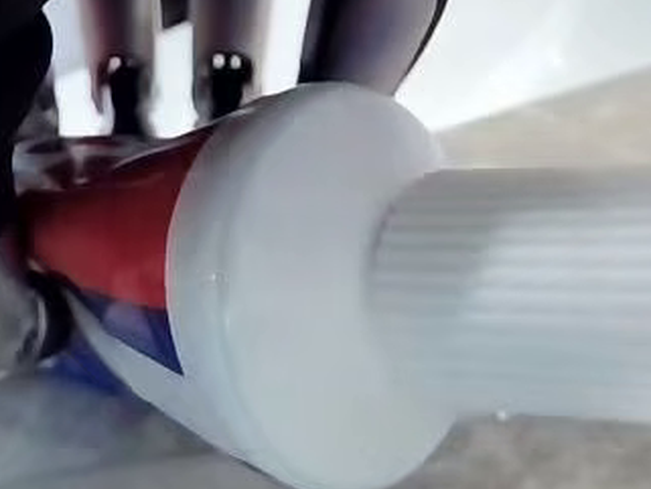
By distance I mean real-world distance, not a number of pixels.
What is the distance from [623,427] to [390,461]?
5.3cm

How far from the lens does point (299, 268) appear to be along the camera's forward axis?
5.7cm

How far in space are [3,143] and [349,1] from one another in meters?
0.05

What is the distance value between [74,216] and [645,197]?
6.6cm

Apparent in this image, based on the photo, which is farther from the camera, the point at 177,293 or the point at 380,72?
the point at 380,72

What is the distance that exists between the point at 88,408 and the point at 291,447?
86mm

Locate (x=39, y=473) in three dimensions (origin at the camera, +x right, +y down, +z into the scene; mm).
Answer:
(-60, 48, 126)

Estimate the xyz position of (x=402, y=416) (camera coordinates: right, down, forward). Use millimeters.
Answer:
(8, 18, 70)

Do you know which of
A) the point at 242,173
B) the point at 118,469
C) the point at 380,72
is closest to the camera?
the point at 242,173

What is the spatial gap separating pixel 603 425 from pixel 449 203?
66 millimetres

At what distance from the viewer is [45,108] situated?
118 mm

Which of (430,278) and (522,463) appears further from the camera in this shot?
(522,463)

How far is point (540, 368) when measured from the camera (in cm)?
5.9

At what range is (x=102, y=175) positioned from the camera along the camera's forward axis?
0.256ft

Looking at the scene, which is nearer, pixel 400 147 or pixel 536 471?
pixel 400 147

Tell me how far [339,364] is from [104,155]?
2.26 inches

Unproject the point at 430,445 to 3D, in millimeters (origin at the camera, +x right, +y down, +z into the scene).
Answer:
(12, 24, 80)

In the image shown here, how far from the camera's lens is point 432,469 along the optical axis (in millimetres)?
117

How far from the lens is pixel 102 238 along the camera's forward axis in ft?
0.24

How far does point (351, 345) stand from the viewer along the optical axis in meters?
0.06

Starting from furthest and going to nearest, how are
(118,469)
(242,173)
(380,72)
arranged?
(118,469)
(380,72)
(242,173)

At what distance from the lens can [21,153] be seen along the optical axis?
104 millimetres

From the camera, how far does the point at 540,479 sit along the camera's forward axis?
115 mm
